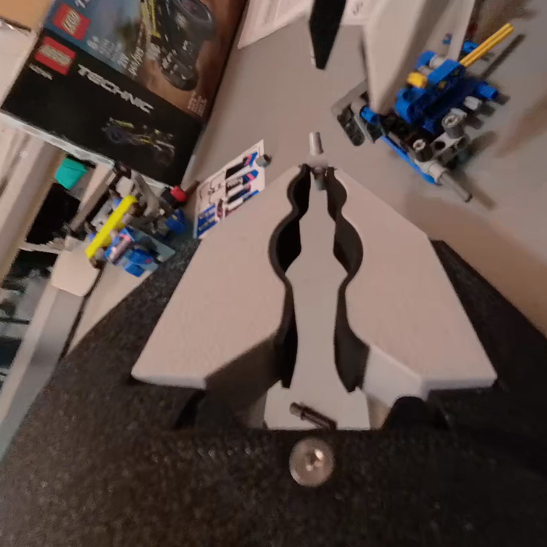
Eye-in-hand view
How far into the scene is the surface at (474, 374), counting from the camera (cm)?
I'd say 6.6 centimeters.
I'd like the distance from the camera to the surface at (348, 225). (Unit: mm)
Roughly 99 millimeters.
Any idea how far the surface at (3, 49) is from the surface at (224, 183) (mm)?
Straight line: 255 millimeters.
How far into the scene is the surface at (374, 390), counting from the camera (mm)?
Roughly 74 millimeters from the viewpoint.
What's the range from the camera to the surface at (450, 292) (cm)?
Roughly 7.9 centimeters from the viewpoint.
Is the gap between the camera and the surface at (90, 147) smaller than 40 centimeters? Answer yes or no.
yes
